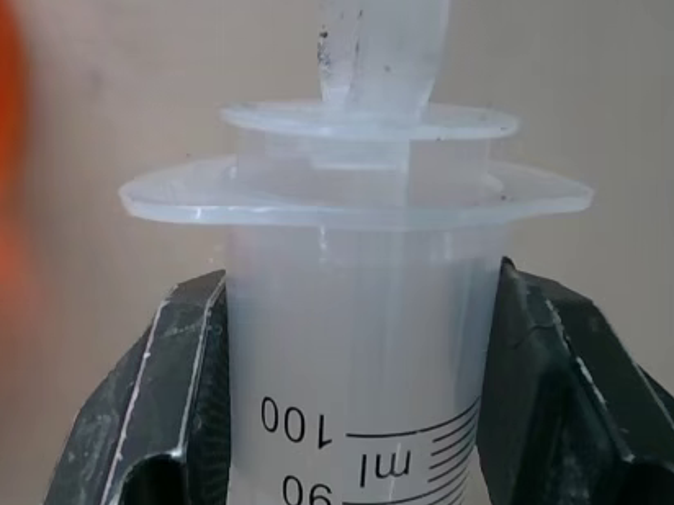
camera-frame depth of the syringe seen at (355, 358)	7.7 cm
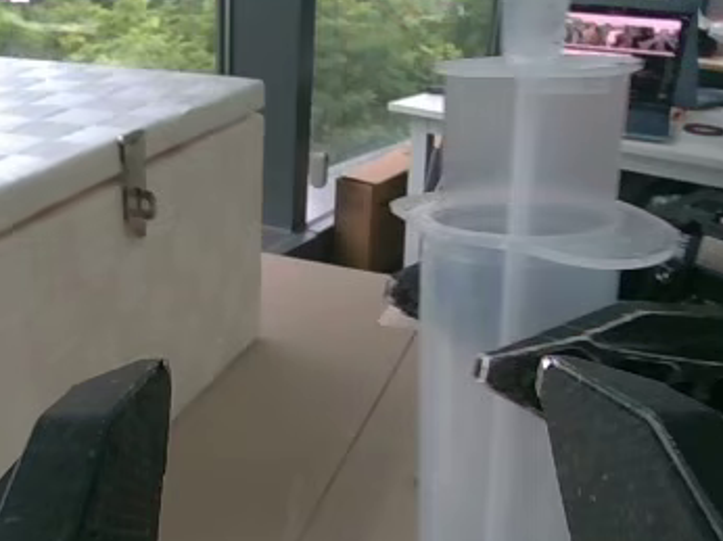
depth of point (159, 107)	43.5 cm
